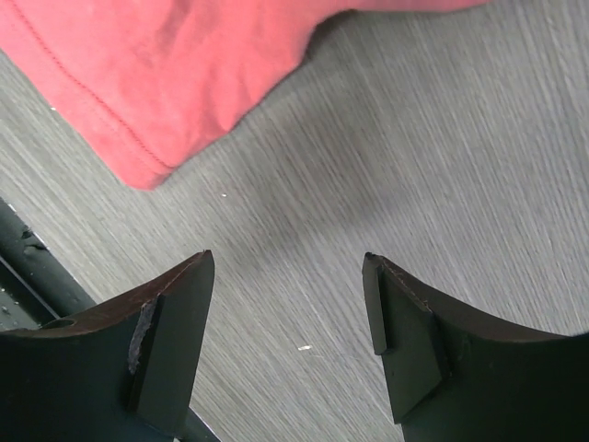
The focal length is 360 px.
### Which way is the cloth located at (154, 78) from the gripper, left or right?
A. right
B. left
B

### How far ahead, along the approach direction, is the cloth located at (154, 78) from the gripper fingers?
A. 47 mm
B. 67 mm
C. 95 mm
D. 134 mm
B

